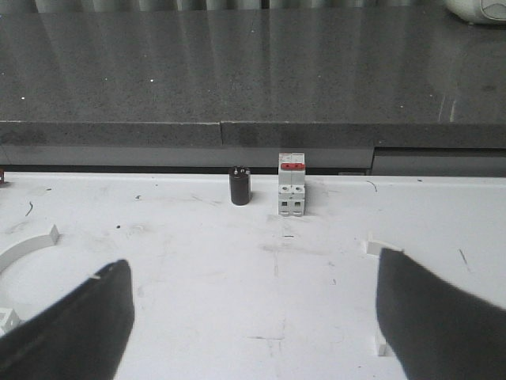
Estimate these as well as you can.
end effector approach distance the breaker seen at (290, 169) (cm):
39
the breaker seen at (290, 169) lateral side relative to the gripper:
right
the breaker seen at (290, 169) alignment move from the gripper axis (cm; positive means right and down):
[5, 10]
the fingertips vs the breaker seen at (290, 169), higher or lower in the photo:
lower
